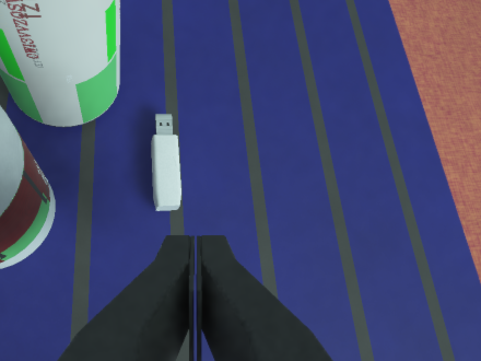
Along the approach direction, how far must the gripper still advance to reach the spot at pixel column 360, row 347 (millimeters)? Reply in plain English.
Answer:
Moving straight along its axis, the tool tip reaches the level of the spot at pixel column 360, row 347 after 36 millimeters.
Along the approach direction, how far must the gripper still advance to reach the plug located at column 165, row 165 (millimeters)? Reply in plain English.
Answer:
Moving straight along its axis, the tool tip reaches the level of the plug located at column 165, row 165 after 53 millimeters.
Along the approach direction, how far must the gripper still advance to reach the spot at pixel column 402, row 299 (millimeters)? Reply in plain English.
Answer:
Moving straight along its axis, the tool tip reaches the level of the spot at pixel column 402, row 299 after 51 millimeters.
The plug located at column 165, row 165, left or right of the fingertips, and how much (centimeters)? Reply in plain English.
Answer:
Measured left/right from the fingertips, the plug located at column 165, row 165 sits 1.4 centimeters to the left.
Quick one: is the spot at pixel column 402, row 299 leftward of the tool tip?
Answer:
no
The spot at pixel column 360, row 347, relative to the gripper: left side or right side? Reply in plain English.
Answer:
Relative to my fingers, the spot at pixel column 360, row 347 is on my right.
